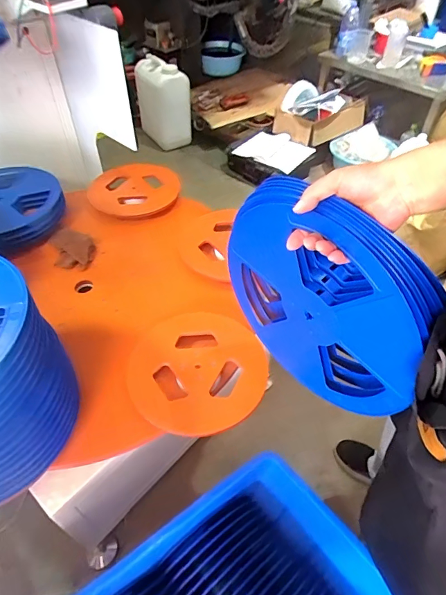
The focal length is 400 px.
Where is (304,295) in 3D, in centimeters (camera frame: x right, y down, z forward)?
(10.9, -0.2, 53.7)

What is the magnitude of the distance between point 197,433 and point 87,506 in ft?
1.11

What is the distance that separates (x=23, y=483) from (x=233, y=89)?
8.218 ft

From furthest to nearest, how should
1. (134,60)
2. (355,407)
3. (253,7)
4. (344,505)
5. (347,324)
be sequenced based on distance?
(134,60)
(253,7)
(344,505)
(355,407)
(347,324)

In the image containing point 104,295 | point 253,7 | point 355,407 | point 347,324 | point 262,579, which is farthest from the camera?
point 253,7

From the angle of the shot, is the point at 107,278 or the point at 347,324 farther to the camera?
the point at 107,278

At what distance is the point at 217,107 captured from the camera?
2.41 meters

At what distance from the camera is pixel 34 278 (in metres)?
1.00

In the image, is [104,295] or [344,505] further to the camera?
[344,505]

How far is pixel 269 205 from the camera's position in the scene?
1.615 feet

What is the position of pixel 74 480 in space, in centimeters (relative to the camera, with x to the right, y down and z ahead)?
(-28.6, 35.1, 77.4)

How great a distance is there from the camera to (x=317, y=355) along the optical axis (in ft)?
1.93

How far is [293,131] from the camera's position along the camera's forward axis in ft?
7.22

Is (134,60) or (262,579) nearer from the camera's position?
(262,579)

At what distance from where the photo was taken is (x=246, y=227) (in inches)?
21.56

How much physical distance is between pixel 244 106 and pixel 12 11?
1.57 m

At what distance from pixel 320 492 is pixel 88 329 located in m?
0.78

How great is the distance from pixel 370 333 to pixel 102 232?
848mm

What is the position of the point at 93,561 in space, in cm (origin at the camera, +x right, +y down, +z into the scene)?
(-33.4, 67.7, 103.4)

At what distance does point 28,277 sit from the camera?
3.272ft

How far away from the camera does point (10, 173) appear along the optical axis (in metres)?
1.20

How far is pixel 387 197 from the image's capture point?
39.5cm

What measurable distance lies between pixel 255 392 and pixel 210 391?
0.291ft
